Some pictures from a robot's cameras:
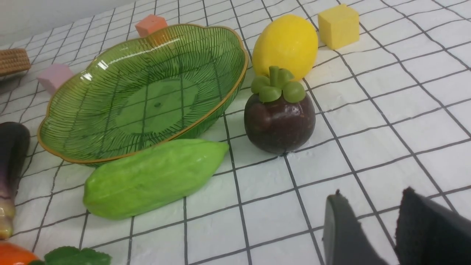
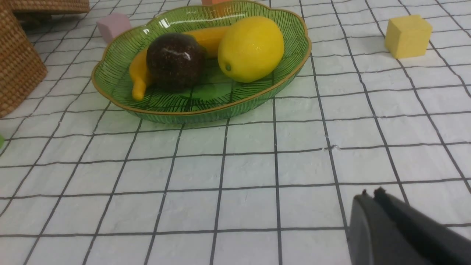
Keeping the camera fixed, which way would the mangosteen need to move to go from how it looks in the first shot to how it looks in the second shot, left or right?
Left.
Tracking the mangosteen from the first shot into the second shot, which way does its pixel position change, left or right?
Left.
